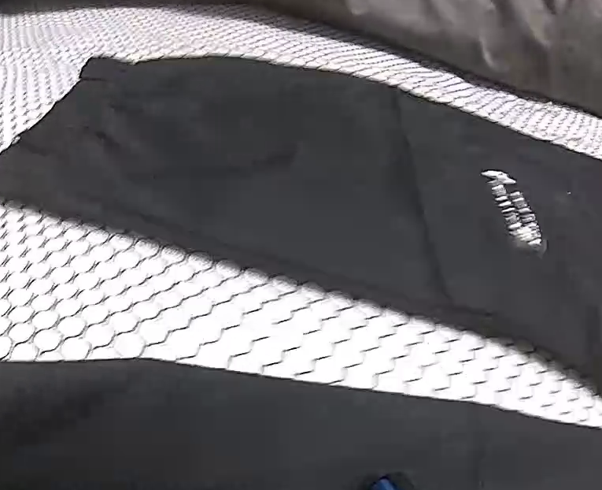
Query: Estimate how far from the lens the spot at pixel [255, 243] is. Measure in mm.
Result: 191 millimeters
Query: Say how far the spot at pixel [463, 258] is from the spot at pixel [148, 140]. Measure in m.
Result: 0.160 meters
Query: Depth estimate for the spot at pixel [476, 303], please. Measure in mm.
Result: 191 millimeters
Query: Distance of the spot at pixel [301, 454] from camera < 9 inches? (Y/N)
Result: Y
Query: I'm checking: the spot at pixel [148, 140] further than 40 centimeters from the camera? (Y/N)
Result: N
